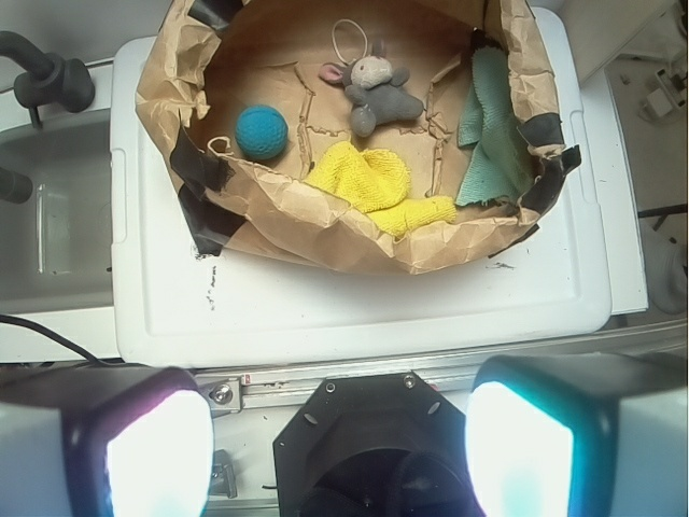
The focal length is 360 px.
(1) Length of the straight line joining the point at column 318, row 54 and the point at column 267, row 86 in metres? Answer in JSON.
Solution: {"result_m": 0.050}
(2) Range to the point at column 318, row 54 in metres? Answer in JSON.
Solution: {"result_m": 0.285}
(3) depth of the point at column 249, row 52
Measure in metres. Answer in JSON.
Solution: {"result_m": 0.281}
(4) Compute the depth of the point at column 267, row 86 in camera coordinates. Measure in metres. Answer in JSON.
Solution: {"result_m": 0.284}
(5) Tell me how far into the scene the point at column 435, row 176 sits, measured from the camera. Measure in metres. Answer in JSON.
Solution: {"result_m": 0.278}
(6) How much distance separates the camera from the point at column 443, row 141 in metres? Answer in JSON.
Solution: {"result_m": 0.280}
(7) Need depth of the point at column 451, row 125 from the camera. Measure in metres. Answer in JSON.
Solution: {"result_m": 0.279}
